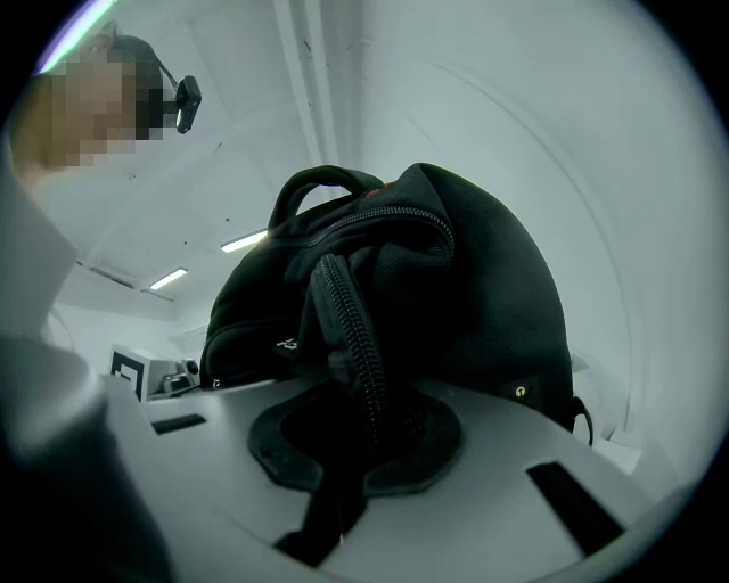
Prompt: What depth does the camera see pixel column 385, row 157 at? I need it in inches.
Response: Roughly 39.5 in from the viewpoint.

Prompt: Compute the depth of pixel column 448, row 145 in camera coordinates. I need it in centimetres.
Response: Around 47.8 cm.

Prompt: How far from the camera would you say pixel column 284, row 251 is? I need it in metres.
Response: Roughly 0.133 m.

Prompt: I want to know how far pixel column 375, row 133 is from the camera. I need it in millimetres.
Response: It's about 1001 mm away.

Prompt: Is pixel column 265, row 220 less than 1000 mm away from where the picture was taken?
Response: No.

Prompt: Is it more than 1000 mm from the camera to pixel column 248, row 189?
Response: Yes.

